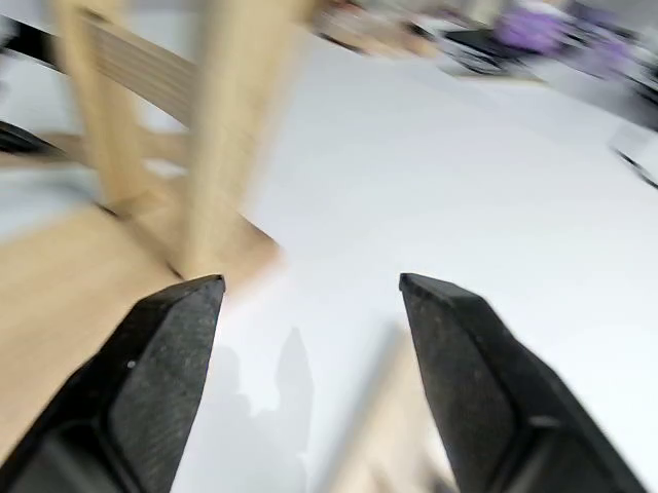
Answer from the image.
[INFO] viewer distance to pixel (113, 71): 150 millimetres
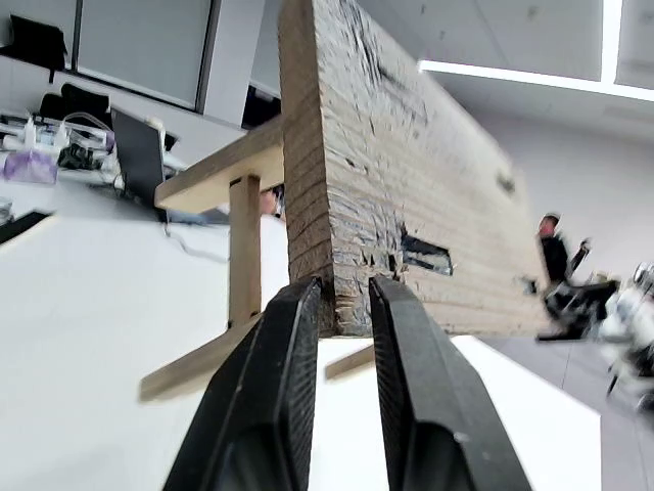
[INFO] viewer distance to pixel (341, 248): 109 millimetres
